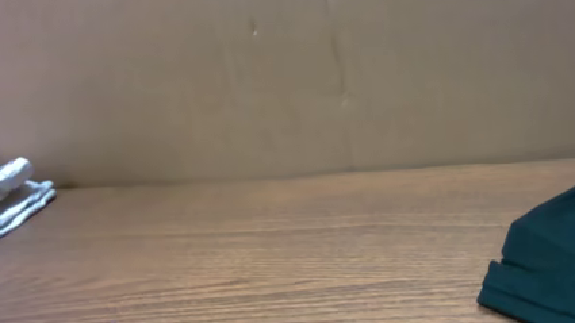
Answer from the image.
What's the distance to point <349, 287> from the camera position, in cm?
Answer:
39.9 cm
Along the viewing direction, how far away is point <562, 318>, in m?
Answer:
0.299 m
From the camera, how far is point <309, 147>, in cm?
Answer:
65.0 cm
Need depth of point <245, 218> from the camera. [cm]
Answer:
57.5 cm
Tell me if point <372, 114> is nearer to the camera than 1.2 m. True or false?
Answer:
true
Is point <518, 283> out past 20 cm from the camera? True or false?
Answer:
true
